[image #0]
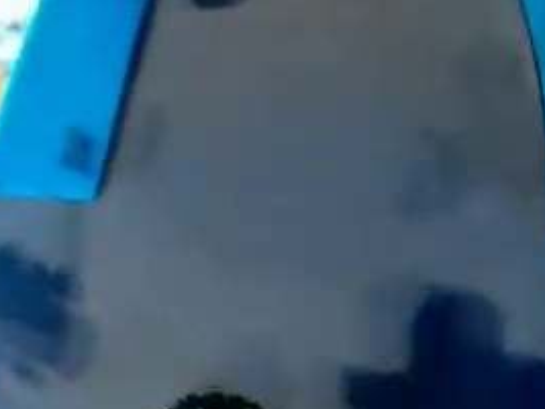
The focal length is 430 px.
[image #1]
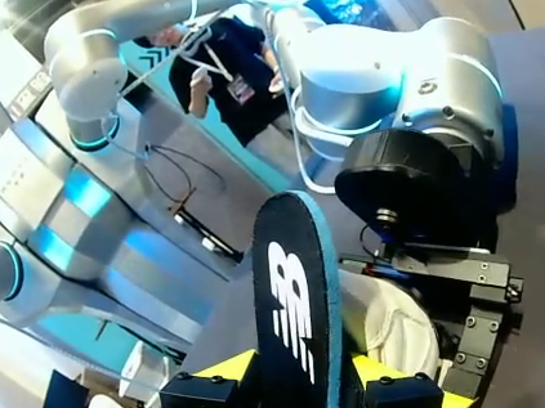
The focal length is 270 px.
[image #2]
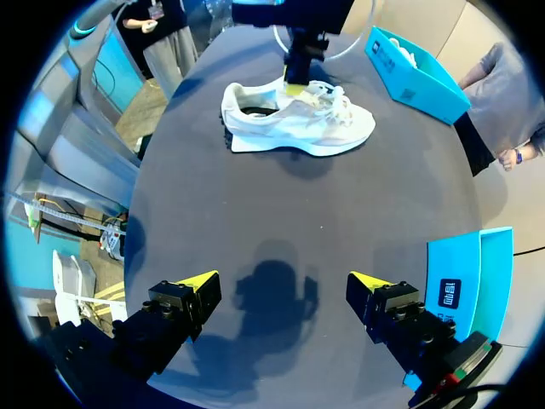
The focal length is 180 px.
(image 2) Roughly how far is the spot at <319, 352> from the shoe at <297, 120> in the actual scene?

Around 38.5 centimetres

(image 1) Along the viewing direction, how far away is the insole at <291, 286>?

Around 9.7 centimetres

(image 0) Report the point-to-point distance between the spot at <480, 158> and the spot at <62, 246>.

Around 39.6 centimetres

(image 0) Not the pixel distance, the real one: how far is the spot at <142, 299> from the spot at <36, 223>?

Around 17.0 centimetres

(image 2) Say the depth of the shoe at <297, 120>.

Around 24.5 centimetres

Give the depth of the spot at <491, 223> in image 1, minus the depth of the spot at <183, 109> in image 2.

-17.9 centimetres

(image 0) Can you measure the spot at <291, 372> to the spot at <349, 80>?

Around 24.2 centimetres

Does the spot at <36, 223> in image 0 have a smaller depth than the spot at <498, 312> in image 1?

No

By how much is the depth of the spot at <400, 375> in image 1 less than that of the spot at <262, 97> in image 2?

20.5 centimetres

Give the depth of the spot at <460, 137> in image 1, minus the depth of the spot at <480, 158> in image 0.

-15.8 centimetres

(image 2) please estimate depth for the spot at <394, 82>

Around 35.6 centimetres

